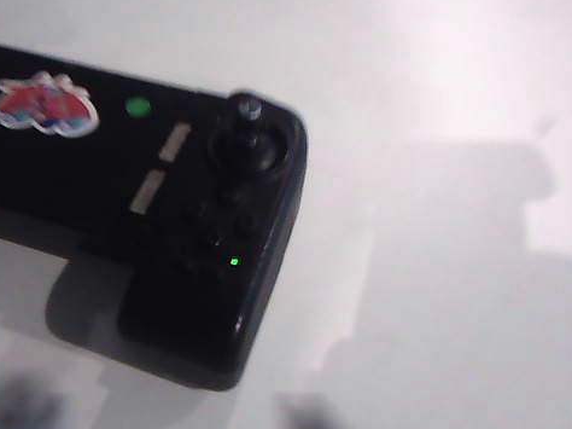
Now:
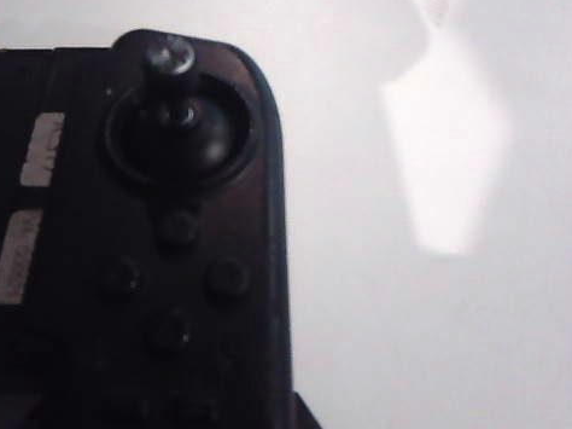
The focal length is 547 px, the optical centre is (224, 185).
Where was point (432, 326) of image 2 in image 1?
[490, 306]
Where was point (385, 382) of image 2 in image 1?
[449, 325]
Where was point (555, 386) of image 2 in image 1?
[563, 363]
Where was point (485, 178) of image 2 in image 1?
[555, 235]
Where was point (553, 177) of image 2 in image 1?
out of view
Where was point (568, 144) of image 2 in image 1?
out of view
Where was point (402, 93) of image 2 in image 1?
[513, 170]
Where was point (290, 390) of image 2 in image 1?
on the gripper
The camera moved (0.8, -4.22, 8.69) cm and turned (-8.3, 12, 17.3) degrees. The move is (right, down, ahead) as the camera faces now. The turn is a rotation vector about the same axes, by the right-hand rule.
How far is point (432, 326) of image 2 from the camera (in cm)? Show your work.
Same point in image 1: (490, 306)
Lens distortion: small
With the camera's turn undone = (490, 306) rotated by (8.3, -12, -17.3) degrees = (369, 159)
Disparity in y = 159 - 326 = -167 px
Pixels from centre = 159 - 185 = -26 px
Depth = (focal length * move down - pixels from centre * move ahead) / disparity = (547 * (-4.22) - (-26) * 8.69) / (-167) = (-2308.34 - (-225.94)) / (-167) = -2082.4 / (-167) = 12.5 cm
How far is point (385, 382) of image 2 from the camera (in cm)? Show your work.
Same point in image 1: (449, 325)
Lens distortion: small
With the camera's turn undone = (449, 325) rotated by (8.3, -12, -17.3) degrees = (340, 187)
Disparity in y = 187 - 382 = -195 px
Pixels from centre = 187 - 185 = 2 px
Depth = (focal length * move down - pixels from centre * move ahead) / disparity = (547 * (-4.22) - 2 * 8.69) / (-195) = (-2308.34 - 17.38) / (-195) = -2325.72 / (-195) = 11.9 cm
